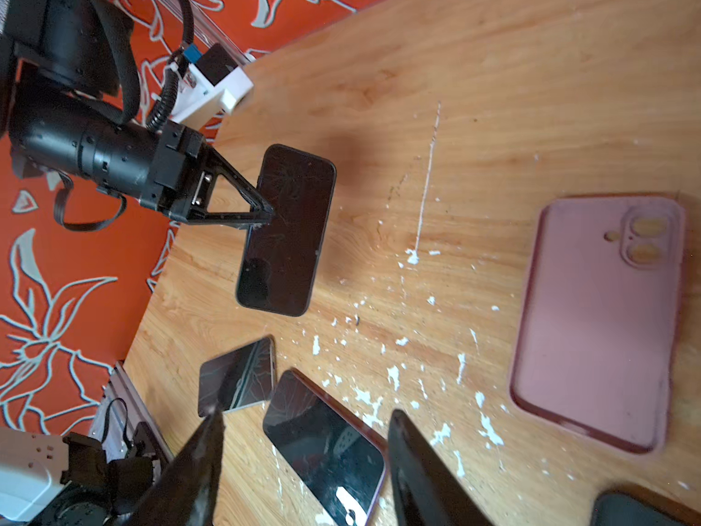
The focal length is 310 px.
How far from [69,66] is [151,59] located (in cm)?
53.8

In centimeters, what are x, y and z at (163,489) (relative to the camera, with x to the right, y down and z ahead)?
(-4.0, 4.5, 6.1)

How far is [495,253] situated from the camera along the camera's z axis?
28.0cm

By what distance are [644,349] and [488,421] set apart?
4.04 inches

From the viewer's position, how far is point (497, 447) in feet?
0.792

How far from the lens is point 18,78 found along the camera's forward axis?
0.616ft

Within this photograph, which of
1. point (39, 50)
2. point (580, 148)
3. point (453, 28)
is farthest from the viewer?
point (453, 28)

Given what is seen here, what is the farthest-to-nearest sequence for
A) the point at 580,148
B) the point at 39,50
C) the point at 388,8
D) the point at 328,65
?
the point at 328,65 → the point at 388,8 → the point at 580,148 → the point at 39,50

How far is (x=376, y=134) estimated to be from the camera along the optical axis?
15.62 inches

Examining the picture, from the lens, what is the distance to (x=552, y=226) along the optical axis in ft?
0.865

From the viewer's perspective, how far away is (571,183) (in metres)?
0.266

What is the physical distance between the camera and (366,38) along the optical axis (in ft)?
1.527

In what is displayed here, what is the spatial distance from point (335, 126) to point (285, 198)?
204mm

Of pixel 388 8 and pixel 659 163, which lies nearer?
pixel 659 163

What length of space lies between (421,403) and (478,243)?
0.138m

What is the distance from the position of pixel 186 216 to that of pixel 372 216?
203 mm

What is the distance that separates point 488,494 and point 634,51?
0.332 metres

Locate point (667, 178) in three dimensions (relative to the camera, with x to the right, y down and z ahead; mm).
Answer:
(208, -54, 238)

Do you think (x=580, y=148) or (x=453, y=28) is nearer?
(x=580, y=148)

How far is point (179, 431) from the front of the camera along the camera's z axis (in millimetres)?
439

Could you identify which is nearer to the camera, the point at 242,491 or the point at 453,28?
the point at 242,491

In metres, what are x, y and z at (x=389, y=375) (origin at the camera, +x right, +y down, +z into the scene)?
(0.033, 0.097, 0.297)

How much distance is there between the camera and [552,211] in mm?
266
